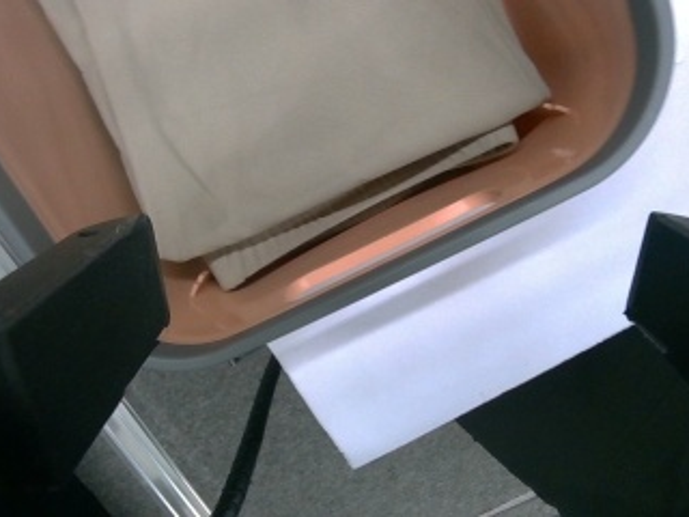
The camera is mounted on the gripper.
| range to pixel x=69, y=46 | 7.5 inches |
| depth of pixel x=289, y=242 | 7.7 inches |
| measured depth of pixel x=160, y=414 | 40.6 inches |
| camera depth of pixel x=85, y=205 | 6.8 inches |
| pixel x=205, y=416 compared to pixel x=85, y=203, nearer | pixel x=85, y=203 |
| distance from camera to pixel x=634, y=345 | 13.6 inches |
